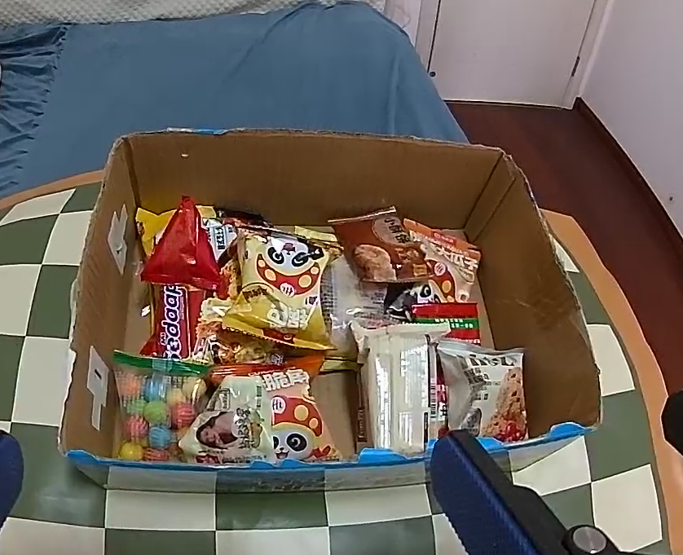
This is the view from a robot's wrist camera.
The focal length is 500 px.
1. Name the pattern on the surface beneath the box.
Green and cream checks
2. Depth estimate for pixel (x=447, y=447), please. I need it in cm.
around 11.0 centimeters
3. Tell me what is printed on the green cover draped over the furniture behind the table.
The cover is blue and looks plain, not green.
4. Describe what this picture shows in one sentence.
An open cardboard box full of colourful packaged snacks sits on a checkered table, with a blue-covered piece of furniture and a white door behind it.
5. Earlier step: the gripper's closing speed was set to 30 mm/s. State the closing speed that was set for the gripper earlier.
The gripper's closing speed was set to 30 mm/s.
